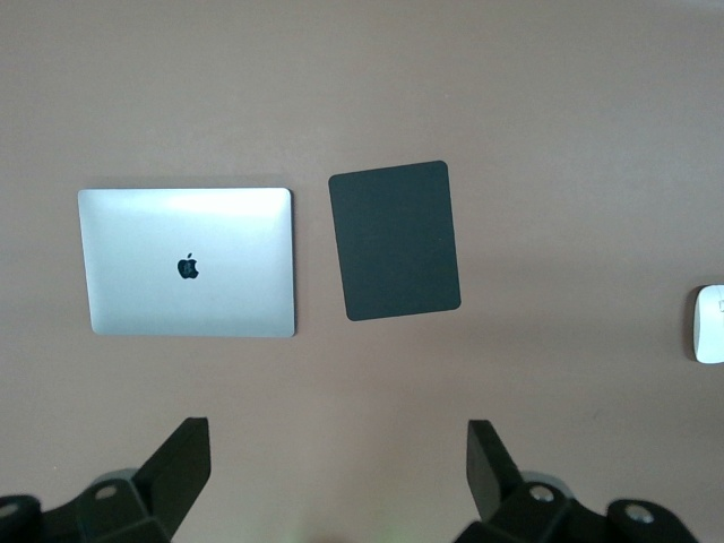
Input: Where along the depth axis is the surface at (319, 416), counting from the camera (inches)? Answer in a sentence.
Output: Measured from the camera, the surface at (319, 416) is 26 in away.
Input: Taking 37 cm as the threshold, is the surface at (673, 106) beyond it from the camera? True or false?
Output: true
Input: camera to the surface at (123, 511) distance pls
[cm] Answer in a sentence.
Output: The range from the camera to the surface at (123, 511) is 10 cm.
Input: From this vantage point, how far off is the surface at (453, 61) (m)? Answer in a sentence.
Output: Relative to the camera, the surface at (453, 61) sits at a depth of 0.58 m.
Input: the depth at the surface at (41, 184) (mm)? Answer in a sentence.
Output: Measured from the camera, the surface at (41, 184) is 621 mm away.
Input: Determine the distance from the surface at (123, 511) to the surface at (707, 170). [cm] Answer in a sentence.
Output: The actual distance between the surface at (123, 511) and the surface at (707, 170) is close to 74 cm.
